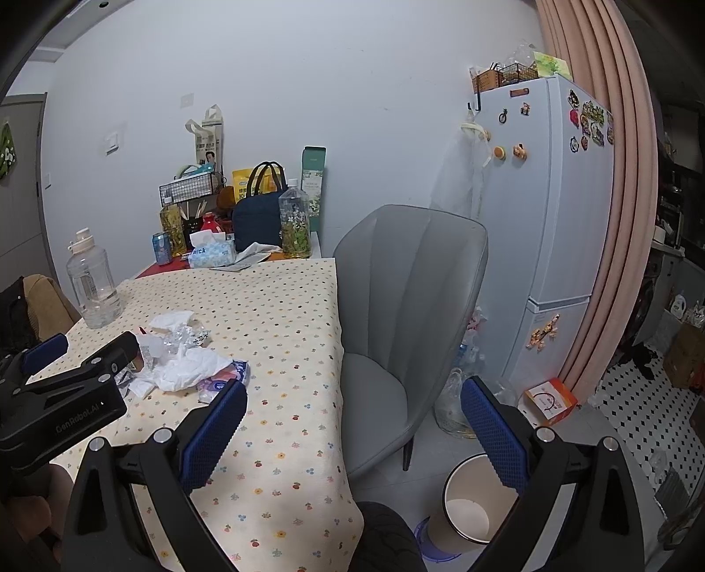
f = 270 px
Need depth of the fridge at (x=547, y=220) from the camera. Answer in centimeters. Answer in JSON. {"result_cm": 71.8}
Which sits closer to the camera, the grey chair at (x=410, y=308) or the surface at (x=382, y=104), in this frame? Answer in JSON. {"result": "grey chair at (x=410, y=308)"}
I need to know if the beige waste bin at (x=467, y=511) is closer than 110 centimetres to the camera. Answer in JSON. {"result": true}
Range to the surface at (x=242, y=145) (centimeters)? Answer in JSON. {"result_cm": 94.5}
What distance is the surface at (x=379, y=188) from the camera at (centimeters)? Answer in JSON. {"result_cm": 111.8}
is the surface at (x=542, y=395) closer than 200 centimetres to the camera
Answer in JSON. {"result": true}
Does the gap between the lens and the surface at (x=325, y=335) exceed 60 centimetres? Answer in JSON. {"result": false}
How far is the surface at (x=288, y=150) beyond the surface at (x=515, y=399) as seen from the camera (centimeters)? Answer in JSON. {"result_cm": 16.0}
